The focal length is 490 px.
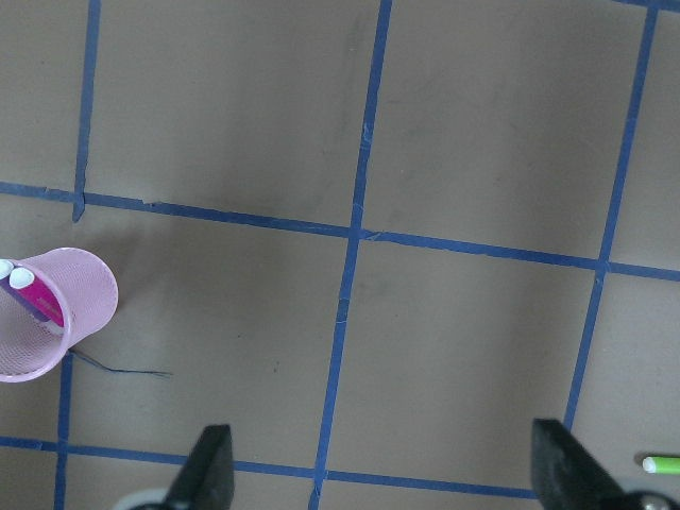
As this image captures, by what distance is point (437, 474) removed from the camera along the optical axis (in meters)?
0.493

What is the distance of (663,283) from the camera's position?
1.558 ft

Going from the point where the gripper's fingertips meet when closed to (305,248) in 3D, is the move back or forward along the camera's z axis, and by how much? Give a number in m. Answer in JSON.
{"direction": "forward", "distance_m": 0.293}

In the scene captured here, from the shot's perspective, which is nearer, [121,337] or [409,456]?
[121,337]

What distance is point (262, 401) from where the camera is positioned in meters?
0.473

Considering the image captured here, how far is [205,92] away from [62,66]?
123 mm

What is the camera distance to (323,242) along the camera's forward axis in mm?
454

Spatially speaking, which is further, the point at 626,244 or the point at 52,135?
the point at 626,244

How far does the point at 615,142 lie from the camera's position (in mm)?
453

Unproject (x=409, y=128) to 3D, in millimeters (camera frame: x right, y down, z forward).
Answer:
(60, -114, 443)

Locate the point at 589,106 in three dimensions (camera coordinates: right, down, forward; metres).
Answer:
(0.224, -0.135, 0.447)

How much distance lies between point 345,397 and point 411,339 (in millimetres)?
85

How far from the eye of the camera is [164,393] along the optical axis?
0.467 meters

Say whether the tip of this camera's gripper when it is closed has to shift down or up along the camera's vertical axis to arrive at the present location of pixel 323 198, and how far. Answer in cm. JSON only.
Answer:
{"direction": "up", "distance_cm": 10.9}

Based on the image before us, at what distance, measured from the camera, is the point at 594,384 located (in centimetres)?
48.7

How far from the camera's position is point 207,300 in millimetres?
456

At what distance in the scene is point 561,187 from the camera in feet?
1.499

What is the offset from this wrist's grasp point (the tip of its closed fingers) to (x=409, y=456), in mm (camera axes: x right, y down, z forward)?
(55, 141, 328)

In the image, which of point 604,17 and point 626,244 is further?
point 626,244

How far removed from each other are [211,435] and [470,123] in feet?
1.251

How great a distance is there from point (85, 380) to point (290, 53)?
1.158 ft

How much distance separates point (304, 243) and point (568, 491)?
350 mm

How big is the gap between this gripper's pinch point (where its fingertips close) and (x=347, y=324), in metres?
0.306

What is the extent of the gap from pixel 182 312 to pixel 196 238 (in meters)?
0.071

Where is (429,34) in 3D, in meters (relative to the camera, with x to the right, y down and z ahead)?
(0.077, -0.193, 0.432)
